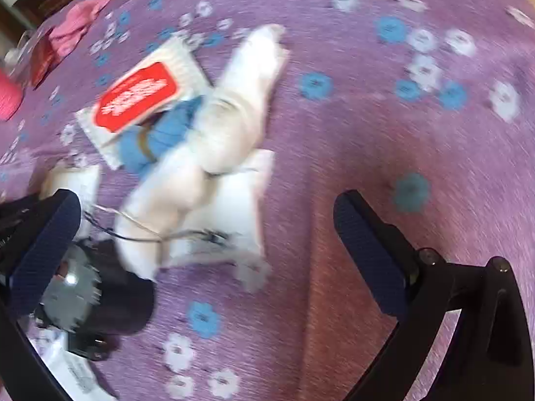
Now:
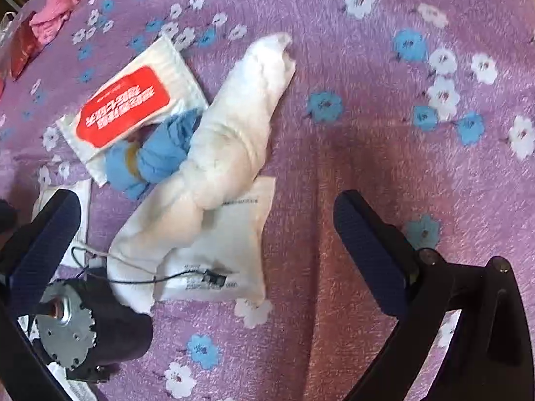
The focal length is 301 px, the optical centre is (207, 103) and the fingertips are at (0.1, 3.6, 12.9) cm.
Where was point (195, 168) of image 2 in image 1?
[198, 136]
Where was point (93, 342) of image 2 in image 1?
[95, 299]
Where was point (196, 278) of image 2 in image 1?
[198, 243]
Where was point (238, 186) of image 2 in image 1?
[238, 154]
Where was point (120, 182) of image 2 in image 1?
[133, 162]
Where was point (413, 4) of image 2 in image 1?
out of view
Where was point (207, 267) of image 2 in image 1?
[209, 231]
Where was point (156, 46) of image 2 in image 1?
[168, 45]
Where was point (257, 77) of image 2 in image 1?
[253, 60]
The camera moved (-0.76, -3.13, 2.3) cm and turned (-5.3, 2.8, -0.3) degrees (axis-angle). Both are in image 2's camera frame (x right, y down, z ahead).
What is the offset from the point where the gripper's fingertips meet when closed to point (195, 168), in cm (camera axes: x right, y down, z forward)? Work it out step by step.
Match in image 1: (198, 136)
Lens distortion: small
Without the rotation = (198, 136) rotated by (5.3, -2.8, 0.3) degrees = (183, 108)
Shift in y = 108 − 168 = -60 px
Pixels from centre = 108 − 103 = 5 px
Depth = (focal length × move down − pixels from centre × move ahead) / shift = (301 × (-3.13) − 5 × 2.3) / (-60) = (-942.13 − 11.5) / (-60) = -953.63 / (-60) = 15.9 cm
Right of the camera = (x − centre x) × depth / focal length = (195 − 207) × 15.9 / 301 = -0.6 cm
Down from the camera = (y − centre y) × depth / focal length = (168 − 103) × 15.9 / 301 = 3.4 cm
Offset = (right, down, depth) − fingertips = (-0.6, 3.4, 15.9) − (0.1, 3.6, 12.9) = (-0.7, -0.2, 3.0) cm
Would closing now pinch that exact spot? no
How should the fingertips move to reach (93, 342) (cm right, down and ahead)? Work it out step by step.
Match in image 1: (95, 299)
Lens distortion: too large to triangulate
Estimated depth ≈ 11.1 cm
Right of the camera ≈ -6.0 cm
Down from the camera ≈ 12.5 cm
Offset = (right, down, depth) − fingertips = (-6.0, 12.5, 11.1) − (0.1, 3.6, 12.9) = (-6.1, 8.9, -1.8) cm
Would closing now pinch that exact spot? no
